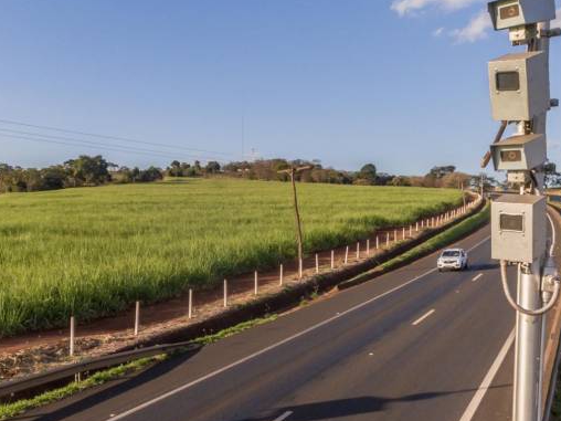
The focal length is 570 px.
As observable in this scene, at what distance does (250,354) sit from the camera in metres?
14.7

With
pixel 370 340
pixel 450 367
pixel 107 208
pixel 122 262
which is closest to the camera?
pixel 450 367

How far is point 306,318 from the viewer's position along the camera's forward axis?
64.5 ft

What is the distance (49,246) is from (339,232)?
21.6m

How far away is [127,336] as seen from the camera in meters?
16.0

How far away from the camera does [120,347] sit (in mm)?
14599

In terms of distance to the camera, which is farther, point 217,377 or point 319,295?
point 319,295

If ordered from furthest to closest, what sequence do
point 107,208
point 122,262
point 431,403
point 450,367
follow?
point 107,208, point 122,262, point 450,367, point 431,403

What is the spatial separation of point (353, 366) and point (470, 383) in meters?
2.52

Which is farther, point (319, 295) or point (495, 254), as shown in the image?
point (319, 295)

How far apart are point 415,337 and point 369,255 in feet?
66.6

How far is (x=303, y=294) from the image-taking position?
25.2 metres

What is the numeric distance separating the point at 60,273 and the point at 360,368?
12029 mm

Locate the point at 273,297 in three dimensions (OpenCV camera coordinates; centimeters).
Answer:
(-35, 354, 2288)

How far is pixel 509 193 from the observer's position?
4987 mm

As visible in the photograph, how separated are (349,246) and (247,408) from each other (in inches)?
1280

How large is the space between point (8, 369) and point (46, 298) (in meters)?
5.31

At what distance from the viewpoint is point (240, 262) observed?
28.9m

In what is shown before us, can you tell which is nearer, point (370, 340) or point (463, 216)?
point (370, 340)

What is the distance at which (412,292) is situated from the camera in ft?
80.7

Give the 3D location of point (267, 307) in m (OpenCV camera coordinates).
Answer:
(-0.55, 3.83, 22.20)

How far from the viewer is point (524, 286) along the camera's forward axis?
4.71 m

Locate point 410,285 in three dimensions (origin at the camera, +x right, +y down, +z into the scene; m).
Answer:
(5.76, 3.44, 26.57)
